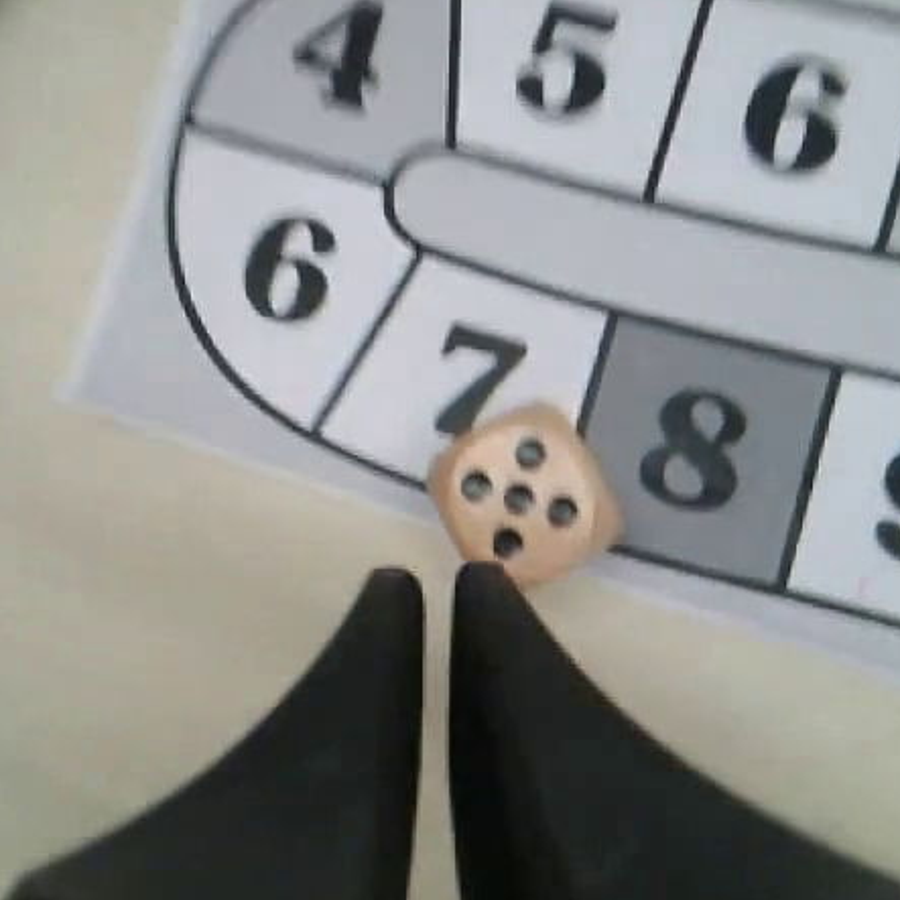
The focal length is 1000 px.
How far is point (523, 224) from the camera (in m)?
0.212
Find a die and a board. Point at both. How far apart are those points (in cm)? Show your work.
Die: pixel (521, 496), depth ≈ 18.3 cm
Board: pixel (734, 218), depth ≈ 20.7 cm
Offset across the image ≈ 7.2 cm
Depth offset = 20.7 - 18.3 = 2.4 cm
Total distance = √(offset across the image² + depth offset²) = √(7.2² + 2.4²) = 7.6 cm
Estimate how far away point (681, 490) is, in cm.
20.4
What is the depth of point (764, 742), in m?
0.198
